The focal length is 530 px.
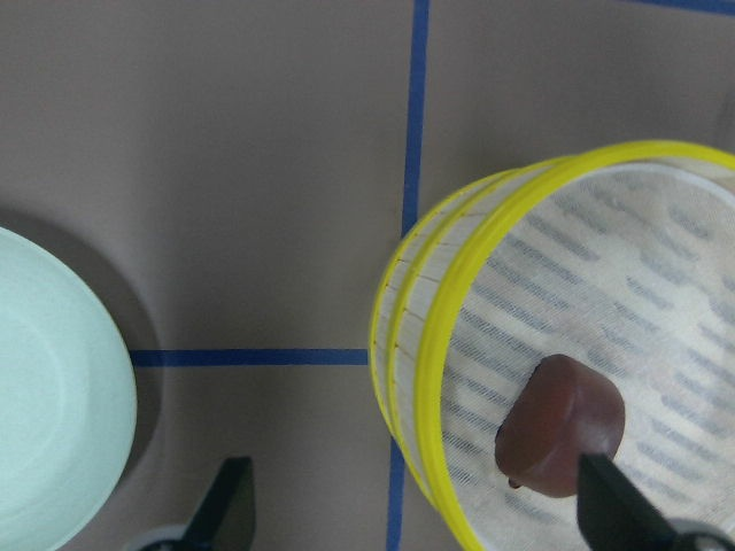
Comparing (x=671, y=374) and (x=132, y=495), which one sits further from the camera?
(x=132, y=495)

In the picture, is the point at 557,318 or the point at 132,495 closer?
the point at 557,318

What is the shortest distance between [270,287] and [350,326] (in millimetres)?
55

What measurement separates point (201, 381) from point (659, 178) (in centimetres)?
27.3

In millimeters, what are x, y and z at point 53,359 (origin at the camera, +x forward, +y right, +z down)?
(301, -181, 48)

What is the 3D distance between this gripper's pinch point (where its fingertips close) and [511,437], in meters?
0.097

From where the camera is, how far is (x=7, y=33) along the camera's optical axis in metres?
0.283

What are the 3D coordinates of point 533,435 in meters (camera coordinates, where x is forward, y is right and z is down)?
(0.234, 0.071, 0.071)

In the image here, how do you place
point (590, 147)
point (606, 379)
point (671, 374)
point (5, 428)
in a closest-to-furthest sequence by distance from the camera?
point (606, 379)
point (671, 374)
point (5, 428)
point (590, 147)

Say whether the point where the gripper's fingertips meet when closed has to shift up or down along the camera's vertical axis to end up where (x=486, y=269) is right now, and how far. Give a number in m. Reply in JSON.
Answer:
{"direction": "up", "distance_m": 0.061}

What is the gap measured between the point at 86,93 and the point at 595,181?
27.3cm

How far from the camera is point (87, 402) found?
305mm

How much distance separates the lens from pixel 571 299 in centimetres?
26.2

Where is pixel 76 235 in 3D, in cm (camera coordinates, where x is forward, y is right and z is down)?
(29.9, -16.7, -2.2)

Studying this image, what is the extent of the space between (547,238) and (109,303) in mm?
243

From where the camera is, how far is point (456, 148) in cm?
33.3

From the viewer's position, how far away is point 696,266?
0.891ft

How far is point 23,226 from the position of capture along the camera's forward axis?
29.4cm

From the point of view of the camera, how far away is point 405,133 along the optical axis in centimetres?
32.7

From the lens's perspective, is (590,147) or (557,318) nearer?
(557,318)

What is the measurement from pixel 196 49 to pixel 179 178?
7.3cm

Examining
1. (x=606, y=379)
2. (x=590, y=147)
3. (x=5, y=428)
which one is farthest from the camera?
(x=590, y=147)

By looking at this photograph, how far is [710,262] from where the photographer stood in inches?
10.72

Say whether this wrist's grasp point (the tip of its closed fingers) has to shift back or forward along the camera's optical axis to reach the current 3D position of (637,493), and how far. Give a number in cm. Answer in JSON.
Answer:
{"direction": "back", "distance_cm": 3.7}

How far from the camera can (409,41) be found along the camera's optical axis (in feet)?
1.055

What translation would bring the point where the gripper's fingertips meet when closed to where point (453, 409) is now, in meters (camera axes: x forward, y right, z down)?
(0.095, 0.027, 0.006)

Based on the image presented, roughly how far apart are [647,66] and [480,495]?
292 millimetres
